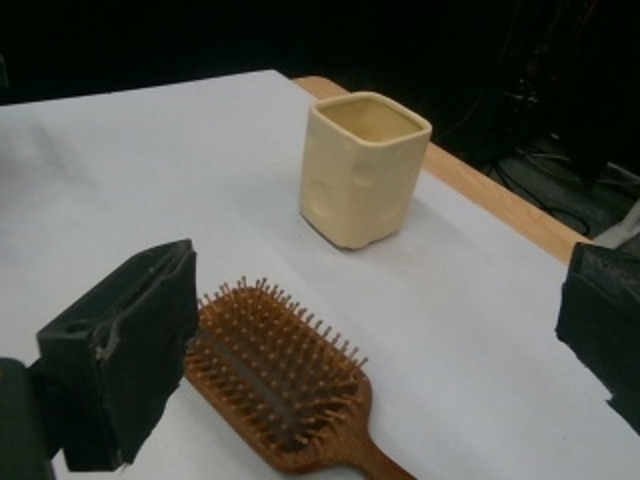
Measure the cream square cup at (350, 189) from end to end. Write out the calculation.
Real span ≈ 13.6 cm
Opposite edges: (334, 245), (377, 95)
Span in pixels = √((377 - 334)² + (245 - 95)²) = 156 px
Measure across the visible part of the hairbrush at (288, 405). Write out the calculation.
Real span ≈ 8.3 cm
Opposite edges: (249, 445), (349, 345)
Span in pixels = √((349 - 249)² + (445 - 345)²) = 141 px
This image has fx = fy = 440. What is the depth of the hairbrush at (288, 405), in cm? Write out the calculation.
Distance from the camera = focal length × real span / span in pixels = 440 × 8.3 / 141 = 25.9 cm
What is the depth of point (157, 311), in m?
0.074
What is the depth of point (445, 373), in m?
0.304
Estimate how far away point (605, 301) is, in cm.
7.7
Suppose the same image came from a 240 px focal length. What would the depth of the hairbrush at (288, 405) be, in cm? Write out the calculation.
Distance from the camera = focal length × real span / span in pixels = 240 × 8.3 / 141 = 14.1 cm
